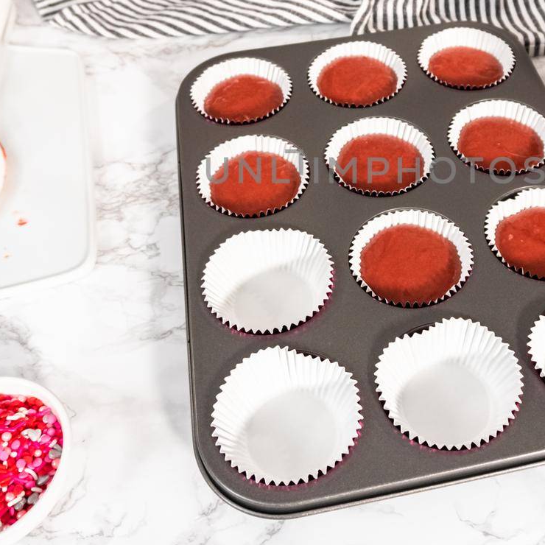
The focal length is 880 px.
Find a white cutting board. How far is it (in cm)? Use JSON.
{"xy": [19, 213], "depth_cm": 54.9}
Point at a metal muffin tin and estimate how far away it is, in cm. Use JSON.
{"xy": [384, 323], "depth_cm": 48.2}
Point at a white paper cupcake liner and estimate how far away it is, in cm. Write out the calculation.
Position in the image: (286, 416)
Edges: (213, 430), (360, 401)
Size in the image = sqrt((360 - 213)**2 + (430 - 401)**2) = 150 px
Physical size ~ 7.8 cm
Depth = focal length * physical size / size in the image = 880 * 7.8 / 150 = 45.8 cm
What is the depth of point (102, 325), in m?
0.501
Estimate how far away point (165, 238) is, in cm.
54.7
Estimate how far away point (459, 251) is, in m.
0.519
